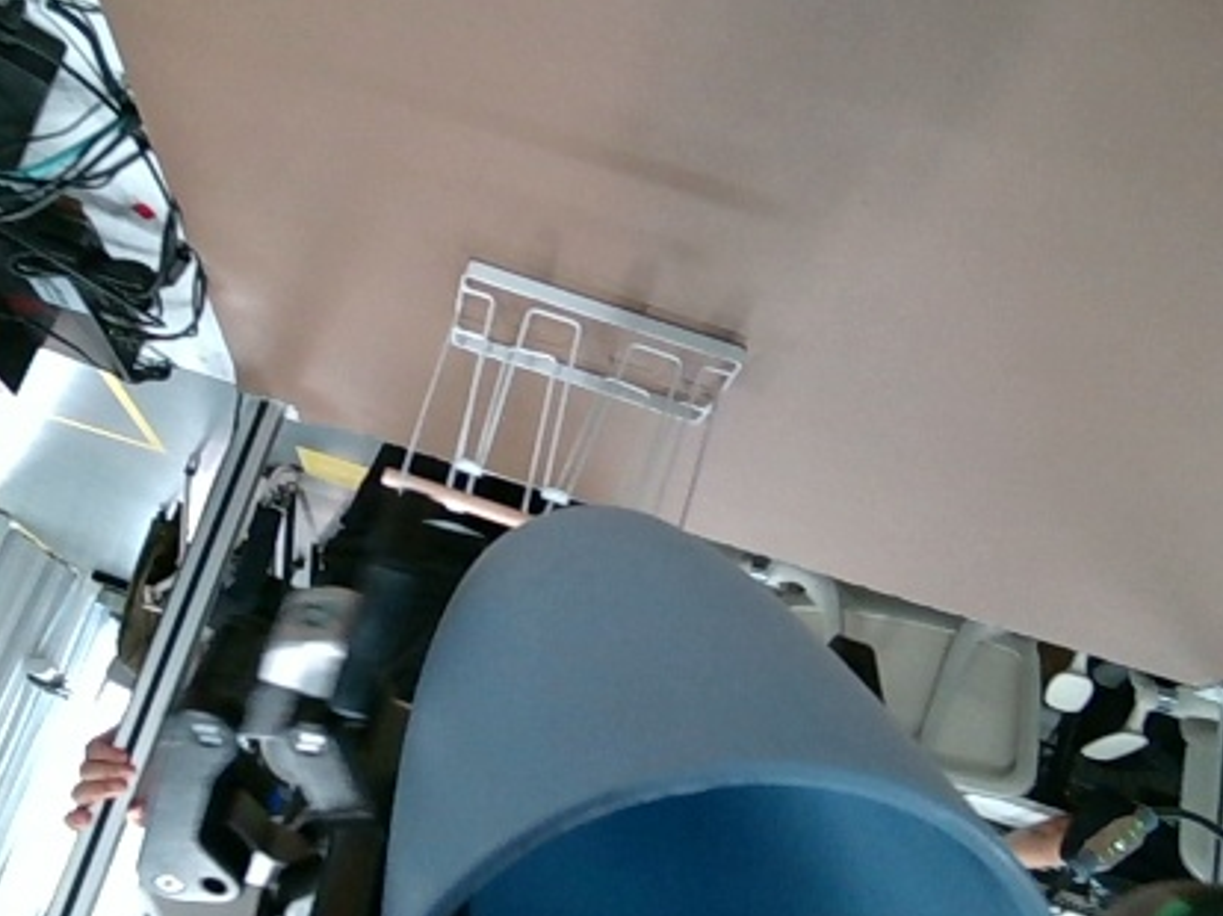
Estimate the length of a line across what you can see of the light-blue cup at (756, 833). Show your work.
Real size ≈ 6.9 cm
Edge pixels: (393, 824), (993, 839)
Size in pixels = √((993 − 393)² + (839 − 824)²) = 600 px
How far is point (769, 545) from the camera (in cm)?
125.0
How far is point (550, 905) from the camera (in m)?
0.20
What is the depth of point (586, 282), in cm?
85.7
